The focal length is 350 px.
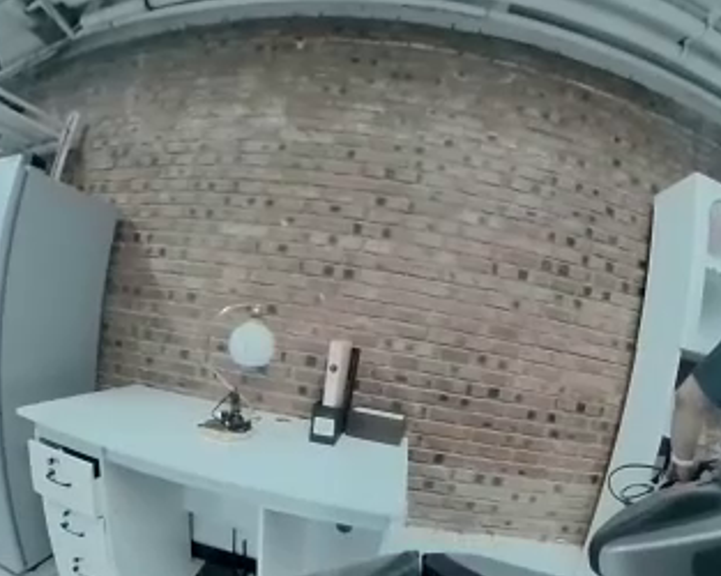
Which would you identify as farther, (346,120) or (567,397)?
(346,120)

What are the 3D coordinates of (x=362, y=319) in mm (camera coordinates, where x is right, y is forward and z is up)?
(7, 1303, -114)

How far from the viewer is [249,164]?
1457 mm

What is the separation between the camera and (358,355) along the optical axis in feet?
4.21

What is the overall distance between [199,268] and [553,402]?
4.985 feet

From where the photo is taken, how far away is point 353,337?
129.8 cm

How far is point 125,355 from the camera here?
1.43m

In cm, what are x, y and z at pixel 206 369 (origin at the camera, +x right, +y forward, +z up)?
(-63.9, 136.5, -30.8)

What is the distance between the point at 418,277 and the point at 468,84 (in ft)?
2.81

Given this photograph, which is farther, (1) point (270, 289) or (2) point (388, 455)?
(1) point (270, 289)

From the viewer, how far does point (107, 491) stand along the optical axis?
786mm

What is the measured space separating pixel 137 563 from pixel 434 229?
1587 mm

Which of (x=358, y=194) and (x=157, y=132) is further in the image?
(x=157, y=132)

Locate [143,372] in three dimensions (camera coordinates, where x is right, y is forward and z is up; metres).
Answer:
(-0.961, 1.408, -0.320)

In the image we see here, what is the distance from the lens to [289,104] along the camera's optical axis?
1.47 metres

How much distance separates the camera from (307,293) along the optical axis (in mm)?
1346

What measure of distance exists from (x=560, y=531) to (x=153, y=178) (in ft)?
7.77

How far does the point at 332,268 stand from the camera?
134.6 centimetres

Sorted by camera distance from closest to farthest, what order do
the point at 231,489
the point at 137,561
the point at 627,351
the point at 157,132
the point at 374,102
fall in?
the point at 231,489
the point at 137,561
the point at 627,351
the point at 374,102
the point at 157,132

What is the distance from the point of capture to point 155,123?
5.143ft

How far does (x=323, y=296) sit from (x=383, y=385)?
16.04 inches

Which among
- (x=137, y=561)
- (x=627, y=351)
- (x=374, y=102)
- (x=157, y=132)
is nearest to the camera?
(x=137, y=561)

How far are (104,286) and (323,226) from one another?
1.06 metres
